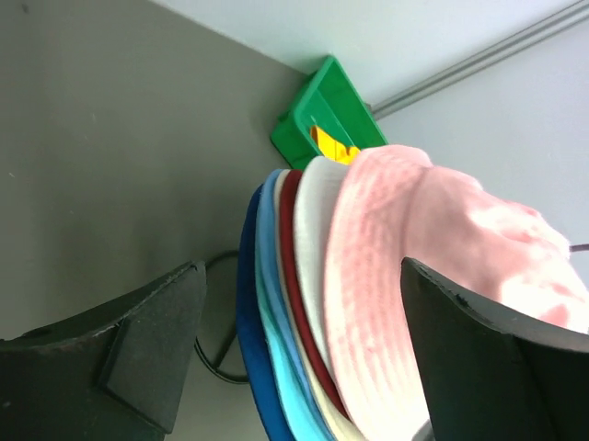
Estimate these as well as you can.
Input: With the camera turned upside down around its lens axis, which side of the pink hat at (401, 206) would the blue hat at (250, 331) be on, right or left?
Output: right
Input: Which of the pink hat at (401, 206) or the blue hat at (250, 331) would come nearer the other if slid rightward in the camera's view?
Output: the blue hat
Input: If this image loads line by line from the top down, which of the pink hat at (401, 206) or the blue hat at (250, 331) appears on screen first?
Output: the pink hat
